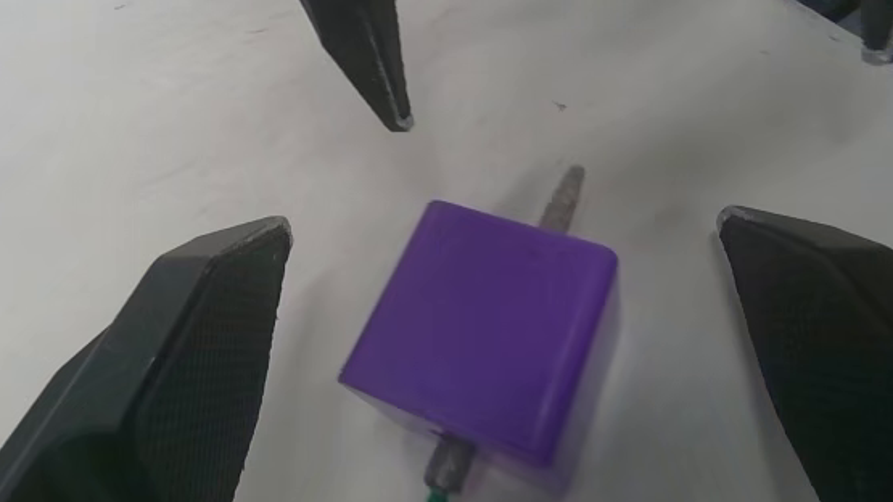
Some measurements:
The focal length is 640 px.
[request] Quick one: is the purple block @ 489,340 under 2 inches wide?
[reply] Yes
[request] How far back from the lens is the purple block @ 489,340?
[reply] The camera is 8.1 centimetres from the purple block @ 489,340.
